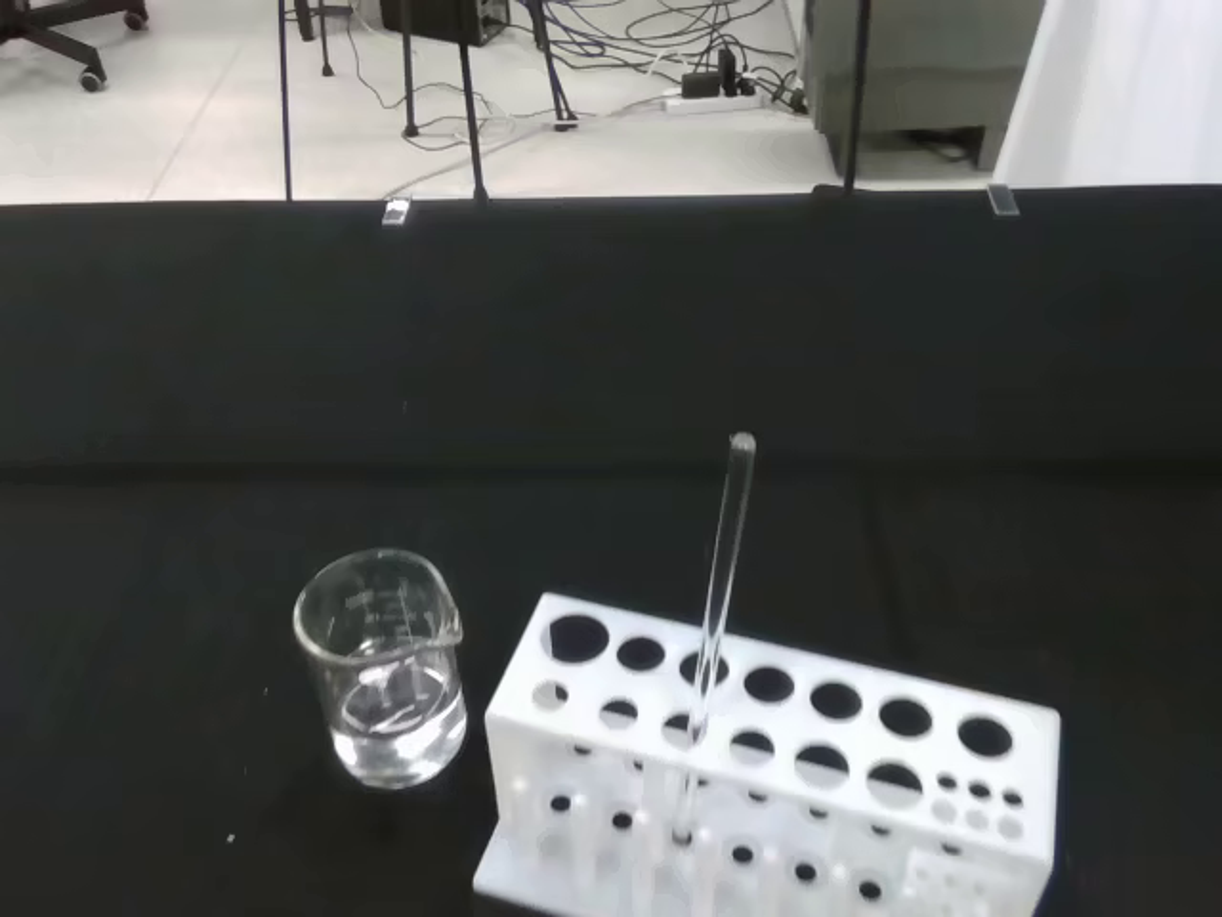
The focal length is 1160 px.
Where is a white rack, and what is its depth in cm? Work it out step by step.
Location: (764, 772)
Endpoints: (487, 738), (1050, 864)
Span in pixels = √((1050 − 487)² + (864 − 738)²) = 577 px
True span ≈ 22.6 cm
Distance from the camera = focal length × true span / span in pixels = 1160 × 22.6 / 577 = 45.4 cm
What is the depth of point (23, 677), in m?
0.620
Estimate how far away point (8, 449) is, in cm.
75.5
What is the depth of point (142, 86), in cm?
282.4
